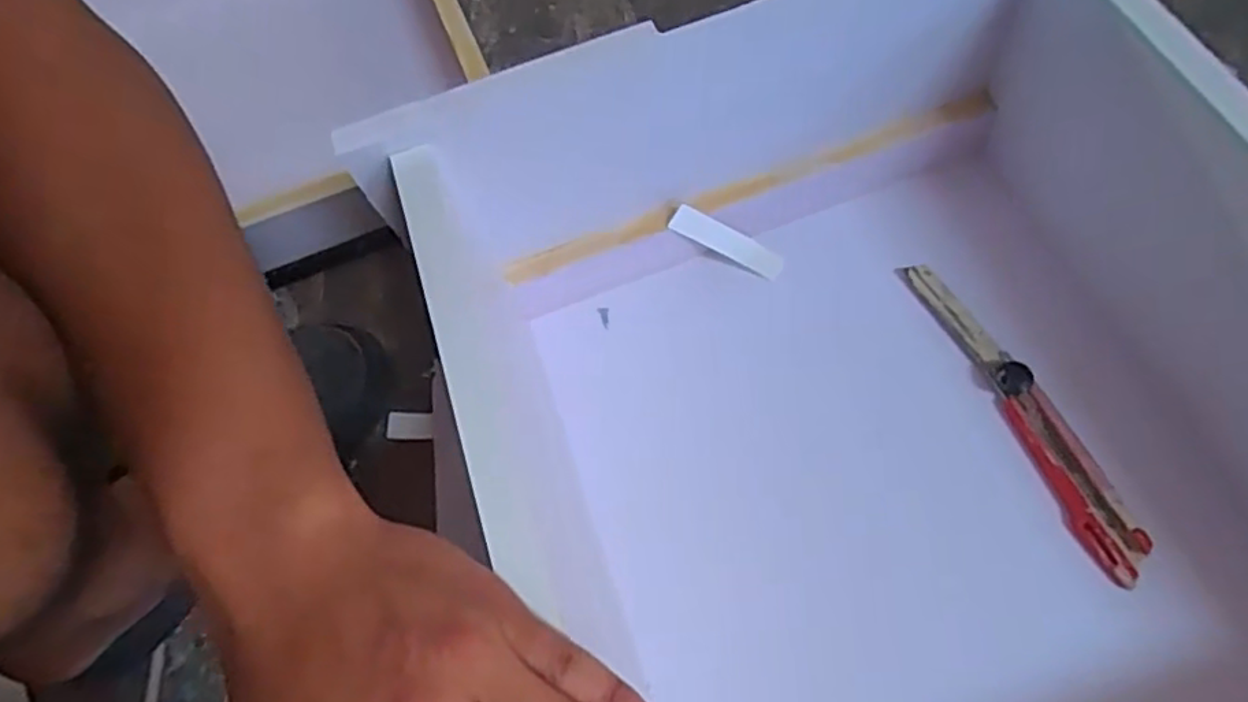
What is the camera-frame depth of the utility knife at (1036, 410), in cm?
49.4
